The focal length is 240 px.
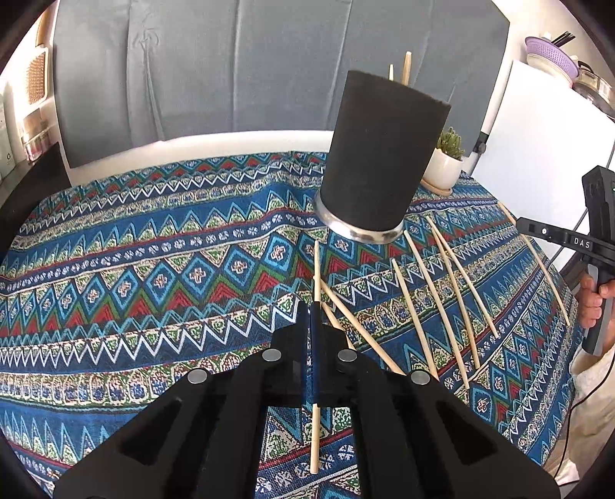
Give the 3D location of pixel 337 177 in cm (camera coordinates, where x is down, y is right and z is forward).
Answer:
(-7.4, 3.1, 22.9)

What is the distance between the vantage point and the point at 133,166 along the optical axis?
0.356 meters

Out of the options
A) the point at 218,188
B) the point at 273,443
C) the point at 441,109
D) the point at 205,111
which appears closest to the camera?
the point at 273,443

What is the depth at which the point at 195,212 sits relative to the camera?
239 millimetres

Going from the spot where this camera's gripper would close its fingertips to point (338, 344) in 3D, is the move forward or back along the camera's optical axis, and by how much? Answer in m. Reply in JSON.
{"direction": "back", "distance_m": 0.043}

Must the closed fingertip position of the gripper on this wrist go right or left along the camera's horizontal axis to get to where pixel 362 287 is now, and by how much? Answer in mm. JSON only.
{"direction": "right", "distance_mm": 50}

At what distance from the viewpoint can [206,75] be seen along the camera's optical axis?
0.987 ft

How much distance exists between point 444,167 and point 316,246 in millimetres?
296

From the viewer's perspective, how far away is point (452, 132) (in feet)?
1.069

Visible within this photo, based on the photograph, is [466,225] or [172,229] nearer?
[172,229]

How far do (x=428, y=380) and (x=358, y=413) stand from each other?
2.6 cm

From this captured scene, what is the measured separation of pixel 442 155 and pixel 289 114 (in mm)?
301

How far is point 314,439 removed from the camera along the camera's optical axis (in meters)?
0.112

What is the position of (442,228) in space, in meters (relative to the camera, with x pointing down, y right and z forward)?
(-0.032, 0.194, 0.298)

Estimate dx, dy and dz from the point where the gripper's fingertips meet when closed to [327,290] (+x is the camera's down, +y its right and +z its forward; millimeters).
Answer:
(-2, 17, 64)

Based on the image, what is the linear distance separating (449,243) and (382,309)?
0.164 m

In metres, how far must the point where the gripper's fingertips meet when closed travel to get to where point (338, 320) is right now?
0.056

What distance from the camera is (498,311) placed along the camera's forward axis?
20.7 centimetres

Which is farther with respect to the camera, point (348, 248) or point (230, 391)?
point (348, 248)

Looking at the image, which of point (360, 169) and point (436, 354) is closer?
point (436, 354)

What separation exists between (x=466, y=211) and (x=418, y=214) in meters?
0.143

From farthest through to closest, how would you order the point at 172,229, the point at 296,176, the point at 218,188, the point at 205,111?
the point at 205,111, the point at 296,176, the point at 218,188, the point at 172,229

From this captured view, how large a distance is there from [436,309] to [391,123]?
0.570 ft

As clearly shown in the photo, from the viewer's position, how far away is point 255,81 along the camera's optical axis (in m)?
0.343

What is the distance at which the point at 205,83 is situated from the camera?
12.29 inches

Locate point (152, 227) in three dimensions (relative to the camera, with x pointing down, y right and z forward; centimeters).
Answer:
(-2.6, -16.5, 21.4)

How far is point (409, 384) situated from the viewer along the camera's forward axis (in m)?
0.062
